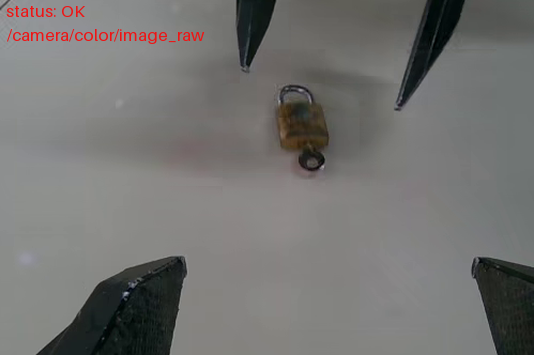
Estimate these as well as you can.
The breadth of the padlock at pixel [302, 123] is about 2.1 cm.
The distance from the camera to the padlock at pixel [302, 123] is 19.6 cm.
